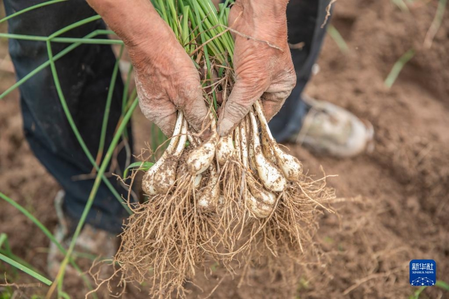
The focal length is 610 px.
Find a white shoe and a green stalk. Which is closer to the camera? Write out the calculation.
White shoe: at (333, 131), depth ≈ 110.7 cm
Green stalk: at (94, 192), depth ≈ 78.4 cm
Depths: 78.4 < 110.7
Closer: green stalk
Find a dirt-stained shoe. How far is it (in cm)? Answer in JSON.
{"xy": [83, 246], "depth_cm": 97.3}
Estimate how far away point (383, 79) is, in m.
1.220
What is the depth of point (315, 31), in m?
0.936
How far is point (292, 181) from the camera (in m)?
0.709
